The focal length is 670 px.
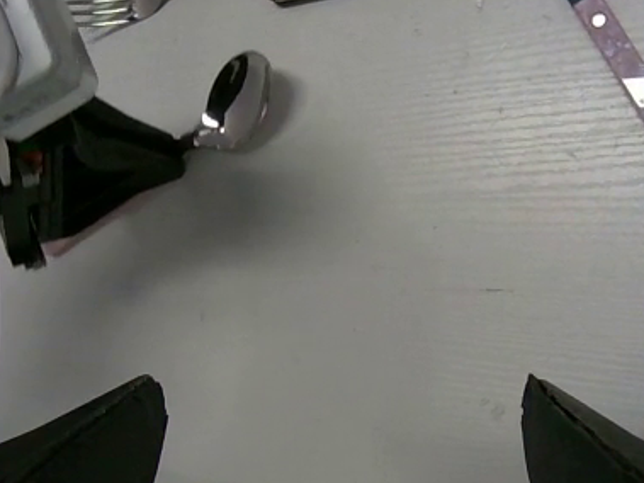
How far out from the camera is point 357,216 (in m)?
0.336

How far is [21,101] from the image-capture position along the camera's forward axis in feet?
0.762

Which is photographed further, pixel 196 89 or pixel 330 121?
pixel 196 89

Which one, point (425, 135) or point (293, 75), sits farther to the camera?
point (293, 75)

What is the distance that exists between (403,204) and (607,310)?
0.350 feet

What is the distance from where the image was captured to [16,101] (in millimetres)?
231

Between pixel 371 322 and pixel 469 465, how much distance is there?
0.276 feet

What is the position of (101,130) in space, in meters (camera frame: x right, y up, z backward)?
(-0.104, 0.052, -0.332)

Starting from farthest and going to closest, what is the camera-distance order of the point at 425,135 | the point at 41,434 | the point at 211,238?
the point at 211,238, the point at 425,135, the point at 41,434

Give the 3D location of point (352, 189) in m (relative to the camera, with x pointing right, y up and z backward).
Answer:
(0.016, 0.025, -0.339)

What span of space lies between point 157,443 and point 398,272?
0.197 meters

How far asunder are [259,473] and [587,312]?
19.8 cm

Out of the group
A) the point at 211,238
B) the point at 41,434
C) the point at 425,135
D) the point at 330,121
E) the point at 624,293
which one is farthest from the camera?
the point at 211,238

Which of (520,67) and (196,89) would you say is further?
(196,89)

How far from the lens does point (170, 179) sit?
0.389 m

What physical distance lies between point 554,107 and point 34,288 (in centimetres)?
35.2

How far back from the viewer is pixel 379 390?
12.85 inches

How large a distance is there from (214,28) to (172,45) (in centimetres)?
3.1

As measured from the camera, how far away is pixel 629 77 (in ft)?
0.894

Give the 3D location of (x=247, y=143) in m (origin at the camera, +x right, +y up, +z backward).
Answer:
(-0.039, 0.051, -0.368)

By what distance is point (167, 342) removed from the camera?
39.8 centimetres

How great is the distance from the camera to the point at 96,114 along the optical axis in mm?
335

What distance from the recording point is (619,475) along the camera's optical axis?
0.087 m
